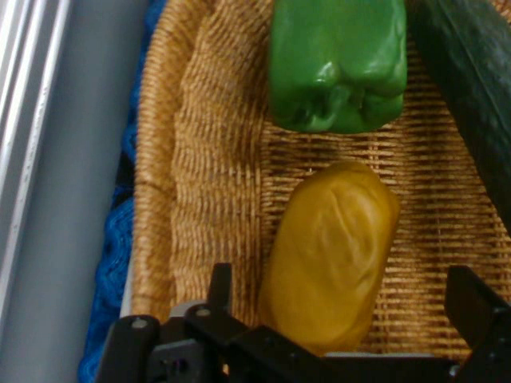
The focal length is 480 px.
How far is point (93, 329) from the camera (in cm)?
53.7
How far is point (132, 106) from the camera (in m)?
0.571
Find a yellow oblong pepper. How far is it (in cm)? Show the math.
Location: (332, 255)
Opposite edges: (273, 242), (383, 271)
Apparent size = √((383 − 273)² + (271 − 242)²) = 114 px
Actual size ≈ 4.7 cm
Distance from the camera = focal length × actual size / apparent size = 480 × 4.7 / 114 = 19.8 cm
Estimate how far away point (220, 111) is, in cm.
26.1
